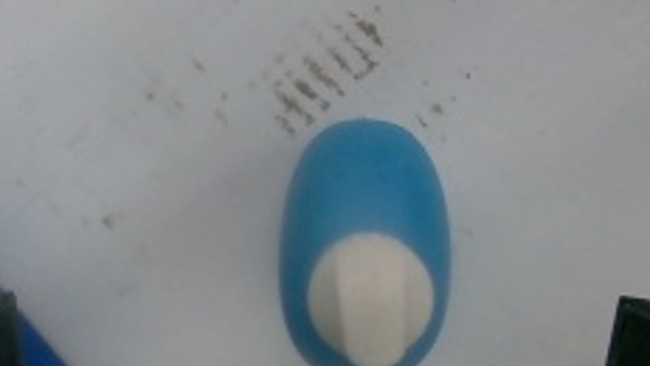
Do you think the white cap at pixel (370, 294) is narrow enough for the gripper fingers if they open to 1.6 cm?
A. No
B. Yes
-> A.
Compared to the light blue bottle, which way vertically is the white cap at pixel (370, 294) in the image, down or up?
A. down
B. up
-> A.
